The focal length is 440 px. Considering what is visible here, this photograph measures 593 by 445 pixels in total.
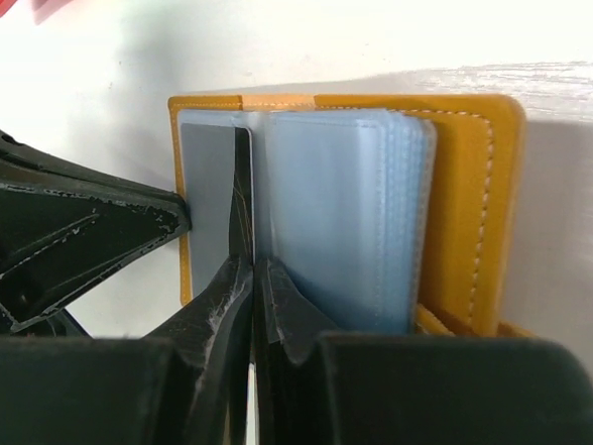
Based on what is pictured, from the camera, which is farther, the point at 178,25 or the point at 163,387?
the point at 178,25

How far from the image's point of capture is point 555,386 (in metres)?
0.03

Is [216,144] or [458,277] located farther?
[216,144]

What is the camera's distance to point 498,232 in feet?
0.29

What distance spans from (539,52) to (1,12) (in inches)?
13.18

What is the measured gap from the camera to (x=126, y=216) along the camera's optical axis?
17.6 centimetres

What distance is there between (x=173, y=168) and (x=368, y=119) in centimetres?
13.2

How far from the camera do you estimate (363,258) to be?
0.10m

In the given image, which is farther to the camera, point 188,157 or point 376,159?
point 188,157

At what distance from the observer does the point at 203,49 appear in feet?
0.60

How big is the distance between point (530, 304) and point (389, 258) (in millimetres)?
39

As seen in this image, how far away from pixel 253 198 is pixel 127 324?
188 mm

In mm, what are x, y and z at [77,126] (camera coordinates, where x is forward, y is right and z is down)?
(291, -154, -67)

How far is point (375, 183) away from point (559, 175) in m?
0.04

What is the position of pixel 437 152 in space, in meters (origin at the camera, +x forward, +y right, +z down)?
(0.097, 0.030, -0.015)

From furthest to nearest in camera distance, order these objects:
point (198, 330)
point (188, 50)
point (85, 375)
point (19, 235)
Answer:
point (188, 50) → point (19, 235) → point (198, 330) → point (85, 375)

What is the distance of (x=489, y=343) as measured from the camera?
0.04 m

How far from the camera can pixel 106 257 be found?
0.18 meters

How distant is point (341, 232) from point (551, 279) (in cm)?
5.0

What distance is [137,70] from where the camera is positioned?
0.22m

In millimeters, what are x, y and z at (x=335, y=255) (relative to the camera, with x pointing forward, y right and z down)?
(112, 10, 8)

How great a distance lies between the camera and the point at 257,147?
0.14 m

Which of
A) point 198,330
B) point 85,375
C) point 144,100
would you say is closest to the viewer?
point 85,375
